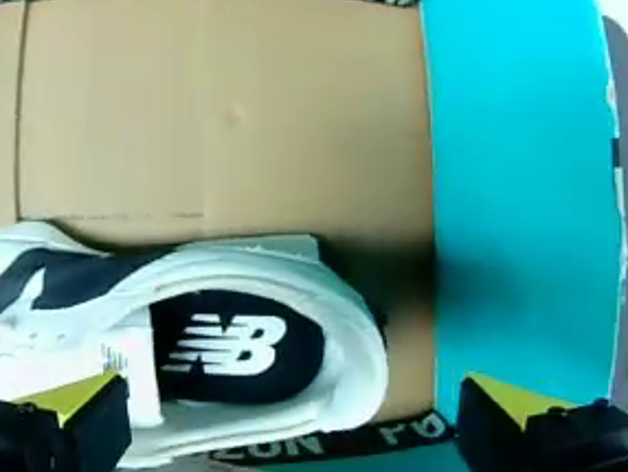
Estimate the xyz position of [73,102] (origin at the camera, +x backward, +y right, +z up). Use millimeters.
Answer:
(-236, -139, 77)

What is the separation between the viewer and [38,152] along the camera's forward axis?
234 millimetres

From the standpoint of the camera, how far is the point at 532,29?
167 millimetres

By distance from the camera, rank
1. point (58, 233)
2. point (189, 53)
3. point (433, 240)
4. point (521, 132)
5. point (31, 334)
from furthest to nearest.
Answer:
point (433, 240) → point (189, 53) → point (58, 233) → point (521, 132) → point (31, 334)

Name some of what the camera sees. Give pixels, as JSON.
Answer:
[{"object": "white lace-up sneaker", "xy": [141, 336]}]

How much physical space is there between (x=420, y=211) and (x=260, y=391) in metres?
0.14

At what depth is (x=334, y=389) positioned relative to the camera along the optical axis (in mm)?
181

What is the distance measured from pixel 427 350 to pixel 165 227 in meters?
0.17

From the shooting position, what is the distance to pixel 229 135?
0.838 feet

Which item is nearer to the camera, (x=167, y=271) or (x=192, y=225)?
(x=167, y=271)

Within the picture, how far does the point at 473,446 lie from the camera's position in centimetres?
9.8

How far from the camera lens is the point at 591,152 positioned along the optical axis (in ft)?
0.48

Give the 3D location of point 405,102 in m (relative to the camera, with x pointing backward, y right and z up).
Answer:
(-0.272, 0.056, 0.081)

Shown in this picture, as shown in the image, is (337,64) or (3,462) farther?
(337,64)

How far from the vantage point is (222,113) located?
0.25 meters

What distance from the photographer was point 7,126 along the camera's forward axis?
0.23 meters

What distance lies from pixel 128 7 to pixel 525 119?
0.739 feet

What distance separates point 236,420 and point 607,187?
177mm
